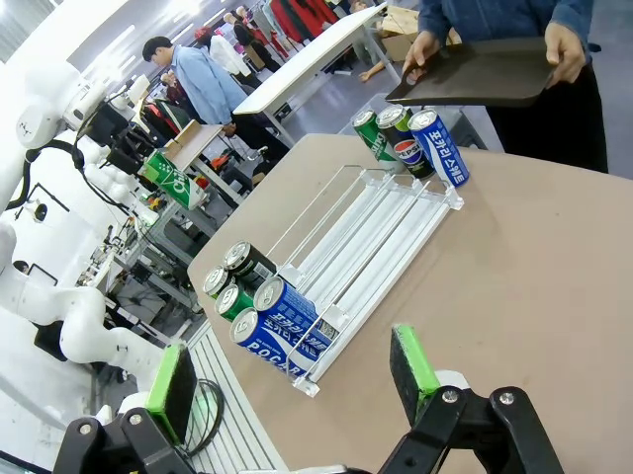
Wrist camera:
Input: In a coordinate system for this image where y increases upward, would the denim sleeve located at (431,20) get a lower y value than the blue can located at (427,127)?
Output: No
Input: One person says the green can located at (159,170) is left of the blue can located at (427,127) in the camera view; another says right. Which word did the correct person use: right or left?
Output: Left
Input: If a vertical crop line were drawn between the green can located at (159,170) and the denim sleeve located at (431,20), which side, right or left, should you keep to retain the green can located at (159,170)?
Output: Left
Input: Which way should the camera pan to bring the dark tray located at (504,73) to the centre of the view, right or left?
Output: Right
